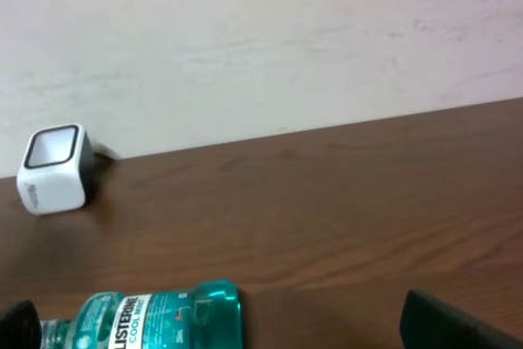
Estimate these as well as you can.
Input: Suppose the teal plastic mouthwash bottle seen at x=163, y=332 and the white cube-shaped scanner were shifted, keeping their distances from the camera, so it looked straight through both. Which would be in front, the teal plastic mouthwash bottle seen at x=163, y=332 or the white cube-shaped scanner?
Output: the teal plastic mouthwash bottle
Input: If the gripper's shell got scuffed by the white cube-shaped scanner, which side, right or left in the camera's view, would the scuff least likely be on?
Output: right
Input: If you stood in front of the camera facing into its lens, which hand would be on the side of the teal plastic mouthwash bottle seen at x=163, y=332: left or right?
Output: right
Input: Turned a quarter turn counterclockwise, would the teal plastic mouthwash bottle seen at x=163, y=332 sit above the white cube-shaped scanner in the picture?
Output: yes
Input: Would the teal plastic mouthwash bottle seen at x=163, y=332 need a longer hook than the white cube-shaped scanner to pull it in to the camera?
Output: no
